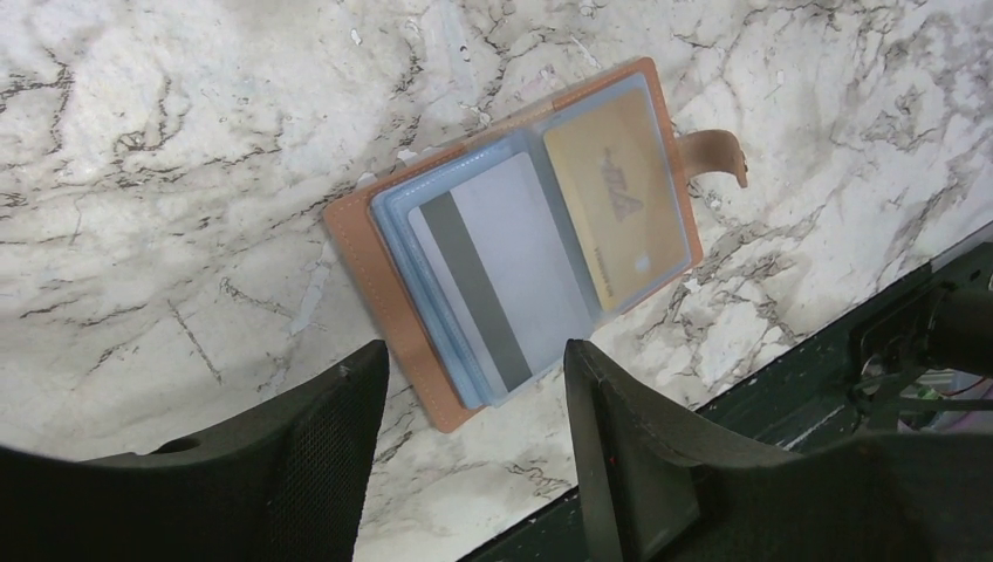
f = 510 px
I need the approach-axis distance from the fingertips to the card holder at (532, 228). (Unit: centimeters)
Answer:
6.6
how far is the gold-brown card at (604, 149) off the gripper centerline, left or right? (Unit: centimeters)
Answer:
5.2 right
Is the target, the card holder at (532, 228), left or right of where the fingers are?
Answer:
right
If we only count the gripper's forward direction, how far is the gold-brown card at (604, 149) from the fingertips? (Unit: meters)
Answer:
0.100
